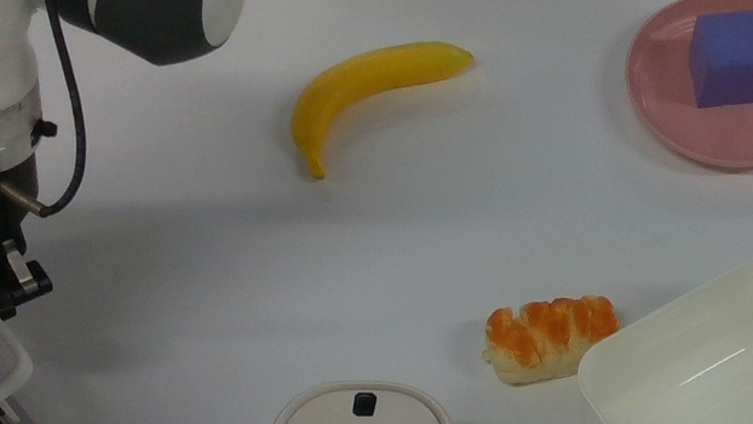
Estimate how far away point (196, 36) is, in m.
0.63
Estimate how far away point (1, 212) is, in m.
0.68
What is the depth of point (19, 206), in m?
0.68
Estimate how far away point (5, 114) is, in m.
0.61
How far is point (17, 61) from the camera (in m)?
0.60
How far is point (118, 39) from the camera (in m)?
0.63
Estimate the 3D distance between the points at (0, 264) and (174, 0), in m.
0.23
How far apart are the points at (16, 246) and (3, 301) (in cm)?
4.6
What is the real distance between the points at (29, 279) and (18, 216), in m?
0.04
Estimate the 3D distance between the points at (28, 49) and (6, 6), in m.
0.05
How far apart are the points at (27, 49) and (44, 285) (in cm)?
16.8
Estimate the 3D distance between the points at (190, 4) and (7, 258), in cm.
22.3
